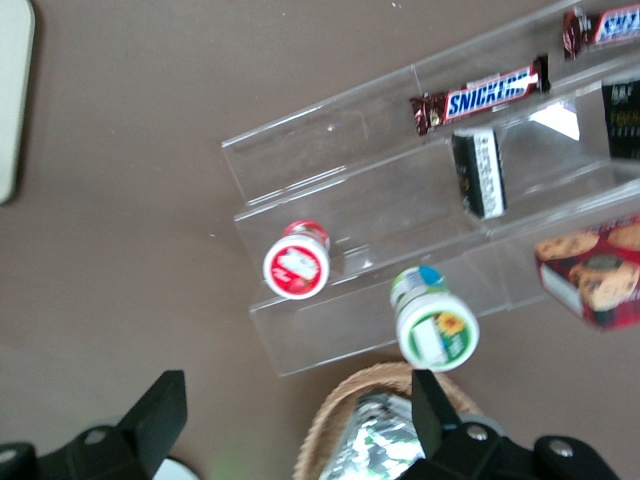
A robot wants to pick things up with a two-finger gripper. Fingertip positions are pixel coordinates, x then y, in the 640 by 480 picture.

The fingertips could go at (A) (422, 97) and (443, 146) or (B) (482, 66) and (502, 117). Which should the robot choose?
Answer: B

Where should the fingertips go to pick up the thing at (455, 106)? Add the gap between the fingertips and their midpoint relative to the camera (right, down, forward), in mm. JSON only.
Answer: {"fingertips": [[469, 63], [493, 126]], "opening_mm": 73, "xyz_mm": [174, -161, 425]}

